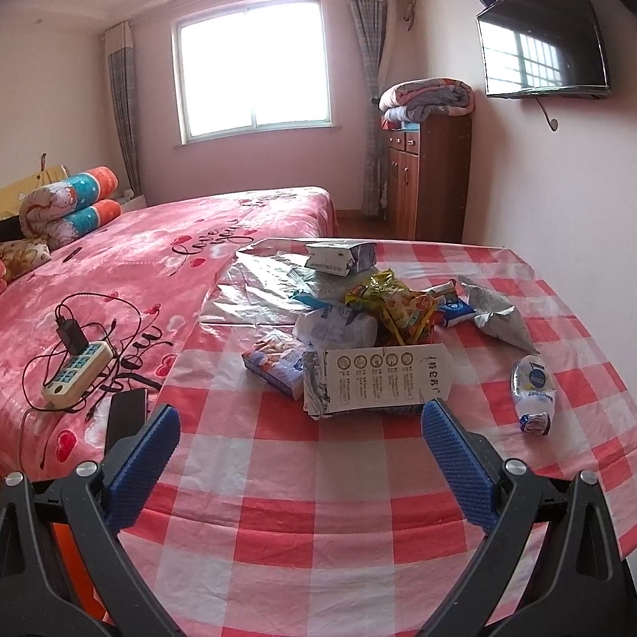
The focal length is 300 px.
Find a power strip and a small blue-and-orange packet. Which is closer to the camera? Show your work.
Power strip: at (77, 375), depth ≈ 42.7 cm
Small blue-and-orange packet: at (272, 364), depth ≈ 28.7 cm
Comparison: 28.7 < 42.7
Closer: small blue-and-orange packet
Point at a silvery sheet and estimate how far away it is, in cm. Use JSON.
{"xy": [497, 315], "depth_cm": 29.5}
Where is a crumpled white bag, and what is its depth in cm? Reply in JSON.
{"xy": [336, 328], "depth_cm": 33.0}
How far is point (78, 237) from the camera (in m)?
1.439
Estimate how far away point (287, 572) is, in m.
0.153
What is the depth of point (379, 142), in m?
2.151
